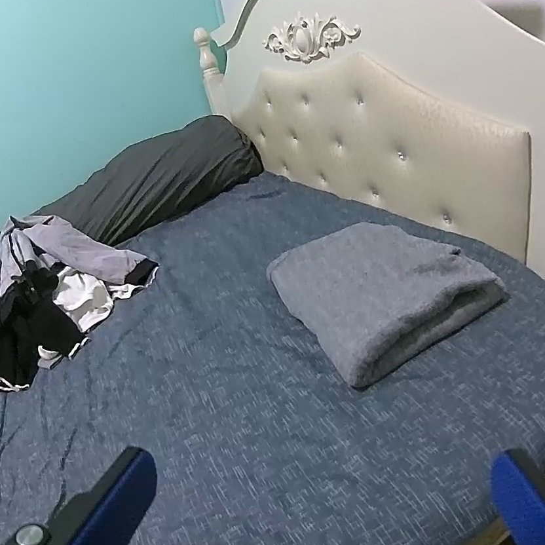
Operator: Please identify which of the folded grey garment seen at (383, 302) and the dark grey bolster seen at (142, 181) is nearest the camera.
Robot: the folded grey garment
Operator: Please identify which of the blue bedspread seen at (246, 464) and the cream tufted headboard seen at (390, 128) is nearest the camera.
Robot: the blue bedspread
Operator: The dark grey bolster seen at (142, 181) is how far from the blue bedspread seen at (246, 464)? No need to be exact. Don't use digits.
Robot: ninety-three centimetres
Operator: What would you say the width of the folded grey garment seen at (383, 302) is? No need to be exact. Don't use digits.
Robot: twenty-one centimetres
